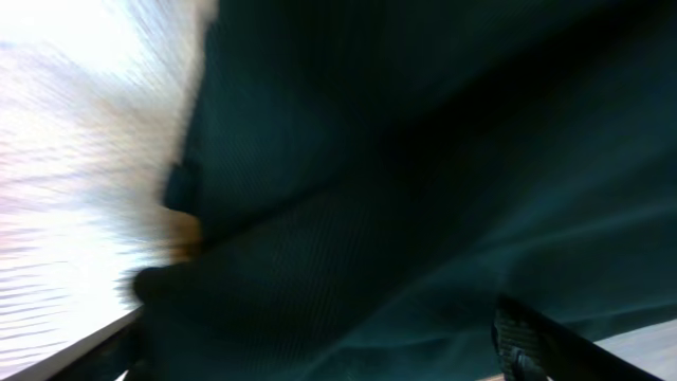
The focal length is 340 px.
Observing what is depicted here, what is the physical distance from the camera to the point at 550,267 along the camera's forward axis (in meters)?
0.14

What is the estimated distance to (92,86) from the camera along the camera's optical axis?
2.97 inches

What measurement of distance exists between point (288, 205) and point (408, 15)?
0.06 m

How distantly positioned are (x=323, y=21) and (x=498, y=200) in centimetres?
7.7

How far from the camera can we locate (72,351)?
6.3 cm

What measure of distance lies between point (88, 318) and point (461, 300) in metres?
0.13

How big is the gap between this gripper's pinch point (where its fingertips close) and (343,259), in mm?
17

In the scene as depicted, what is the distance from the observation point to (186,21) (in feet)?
0.24

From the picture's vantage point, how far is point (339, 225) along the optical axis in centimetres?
10.3

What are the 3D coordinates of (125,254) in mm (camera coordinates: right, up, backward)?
(-61, -18, -97)

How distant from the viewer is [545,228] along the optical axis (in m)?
0.13

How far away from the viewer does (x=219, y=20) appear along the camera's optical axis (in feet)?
0.24

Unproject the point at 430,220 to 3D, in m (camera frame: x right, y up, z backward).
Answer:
(0.029, -0.009, -0.110)

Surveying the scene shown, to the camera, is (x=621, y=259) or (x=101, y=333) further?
(x=621, y=259)

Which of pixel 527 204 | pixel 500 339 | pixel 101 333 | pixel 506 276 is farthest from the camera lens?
pixel 506 276

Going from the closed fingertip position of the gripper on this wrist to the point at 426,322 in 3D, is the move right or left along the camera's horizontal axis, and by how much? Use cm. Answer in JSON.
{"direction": "right", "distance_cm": 3.5}

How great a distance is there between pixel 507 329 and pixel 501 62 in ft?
0.23

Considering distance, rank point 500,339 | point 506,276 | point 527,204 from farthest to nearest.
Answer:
point 506,276, point 527,204, point 500,339

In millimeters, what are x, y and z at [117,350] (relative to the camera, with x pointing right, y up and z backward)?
(-45, -33, -69)

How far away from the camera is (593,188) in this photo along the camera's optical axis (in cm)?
12.0

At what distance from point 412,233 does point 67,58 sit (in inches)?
3.89

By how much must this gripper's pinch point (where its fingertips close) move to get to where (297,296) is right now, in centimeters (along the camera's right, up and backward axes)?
(-1.2, 0.1, -1.1)

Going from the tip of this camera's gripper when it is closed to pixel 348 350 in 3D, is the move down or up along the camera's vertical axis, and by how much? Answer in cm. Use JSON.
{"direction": "down", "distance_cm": 3.0}

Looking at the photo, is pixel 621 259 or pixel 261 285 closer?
pixel 261 285

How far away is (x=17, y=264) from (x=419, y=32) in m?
0.12

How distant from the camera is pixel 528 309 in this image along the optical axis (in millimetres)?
81
